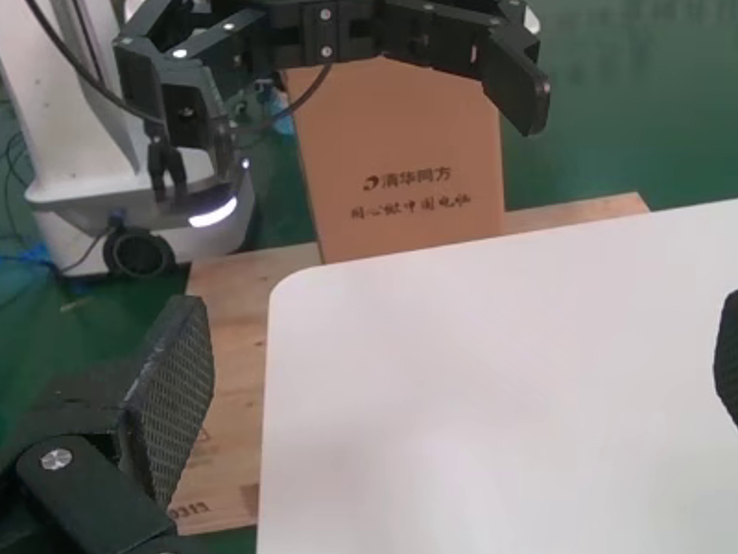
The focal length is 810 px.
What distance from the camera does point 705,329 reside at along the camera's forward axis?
674 mm

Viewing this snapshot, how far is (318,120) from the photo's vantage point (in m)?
1.40

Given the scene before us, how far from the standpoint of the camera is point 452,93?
1.39 m

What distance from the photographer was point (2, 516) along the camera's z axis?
100mm
